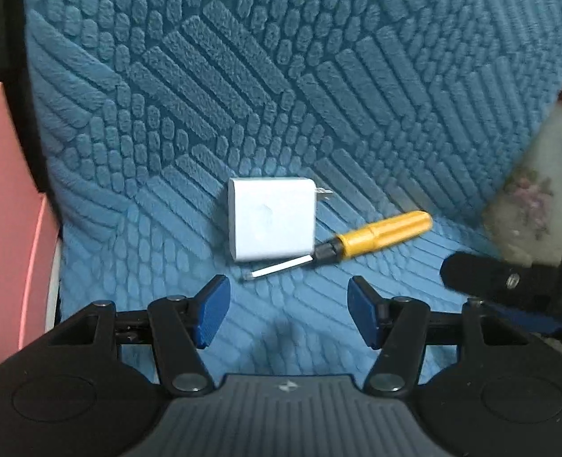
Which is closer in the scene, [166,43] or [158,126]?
[166,43]

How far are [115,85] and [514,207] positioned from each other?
337 mm

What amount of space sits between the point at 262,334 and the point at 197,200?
0.096 m

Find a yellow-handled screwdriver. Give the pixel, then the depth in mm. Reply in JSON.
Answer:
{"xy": [380, 232], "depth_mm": 246}

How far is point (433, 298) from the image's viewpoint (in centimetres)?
23.8

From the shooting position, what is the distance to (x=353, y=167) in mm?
225

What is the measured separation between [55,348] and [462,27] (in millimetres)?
234

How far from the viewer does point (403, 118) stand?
19.9 centimetres

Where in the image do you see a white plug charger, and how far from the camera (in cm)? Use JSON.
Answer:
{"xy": [273, 219], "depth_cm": 21.1}

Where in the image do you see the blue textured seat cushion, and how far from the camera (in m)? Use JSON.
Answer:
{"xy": [246, 81], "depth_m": 0.163}

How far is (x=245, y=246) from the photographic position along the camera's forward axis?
209mm

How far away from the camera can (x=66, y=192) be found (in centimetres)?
17.2

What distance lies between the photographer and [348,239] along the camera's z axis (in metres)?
0.237

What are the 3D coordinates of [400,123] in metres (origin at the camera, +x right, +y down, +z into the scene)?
(0.079, -0.069, 0.203)

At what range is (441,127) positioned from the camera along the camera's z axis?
0.207 meters

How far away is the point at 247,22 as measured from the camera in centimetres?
13.7

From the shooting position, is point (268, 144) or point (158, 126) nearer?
point (158, 126)

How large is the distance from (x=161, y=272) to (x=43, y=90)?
0.132 metres

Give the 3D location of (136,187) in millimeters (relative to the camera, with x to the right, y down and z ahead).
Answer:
(-92, -25, 197)

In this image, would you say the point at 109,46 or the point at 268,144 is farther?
the point at 268,144
